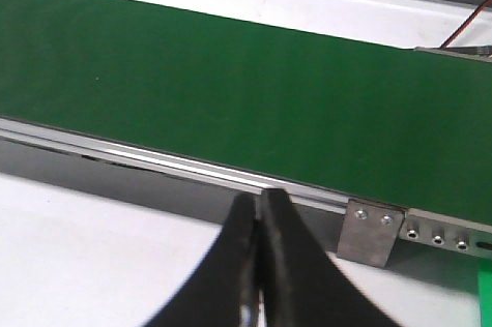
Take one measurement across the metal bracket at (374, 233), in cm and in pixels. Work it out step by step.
Real size ≈ 3.4 cm
Opposite edges: (342, 226), (396, 239)
Size in pixels = √((396 − 342)² + (239 − 226)²) = 56 px
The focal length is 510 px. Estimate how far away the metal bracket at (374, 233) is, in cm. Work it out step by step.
Depth = focal length × real size / size in pixels = 510 × 3.4 / 56 = 31.0 cm
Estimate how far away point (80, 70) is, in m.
0.375
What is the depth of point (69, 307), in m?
0.325
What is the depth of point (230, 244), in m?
0.088
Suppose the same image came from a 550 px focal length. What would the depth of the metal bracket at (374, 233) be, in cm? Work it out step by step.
Depth = focal length × real size / size in pixels = 550 × 3.4 / 56 = 33.4 cm
